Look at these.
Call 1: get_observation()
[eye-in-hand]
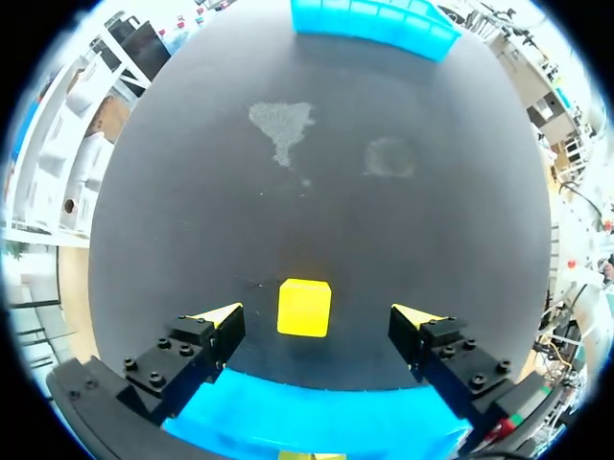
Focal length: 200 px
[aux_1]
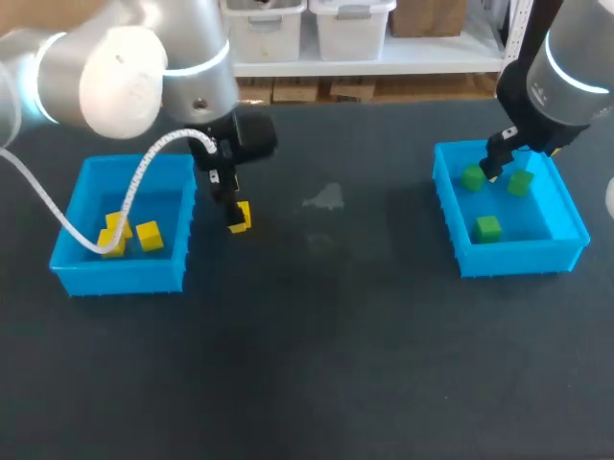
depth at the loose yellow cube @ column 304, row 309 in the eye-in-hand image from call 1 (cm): 11
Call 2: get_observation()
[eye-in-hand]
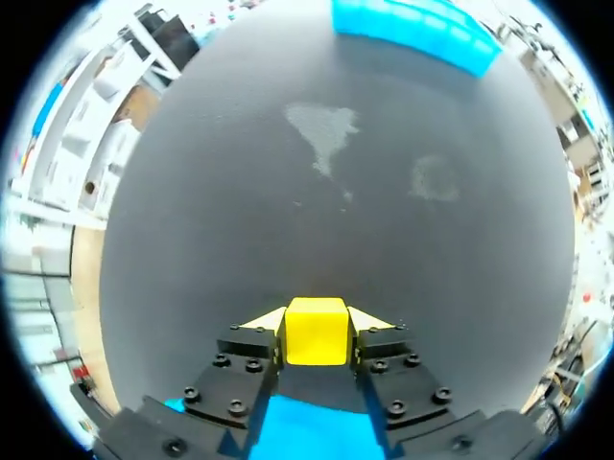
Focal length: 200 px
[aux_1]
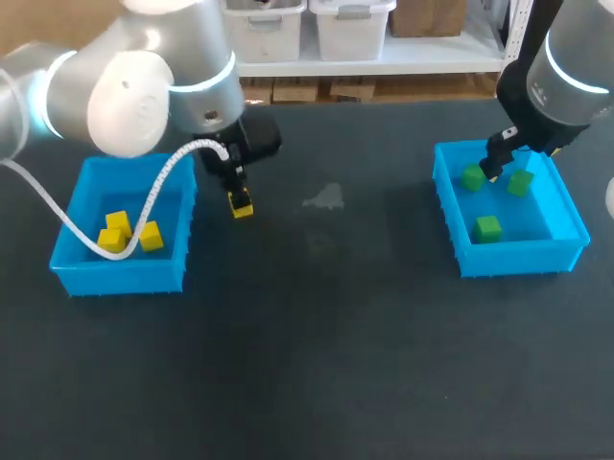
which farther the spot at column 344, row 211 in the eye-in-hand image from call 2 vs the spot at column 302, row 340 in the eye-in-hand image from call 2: spot at column 344, row 211 in the eye-in-hand image from call 2
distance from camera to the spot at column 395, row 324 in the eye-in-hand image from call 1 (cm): 10
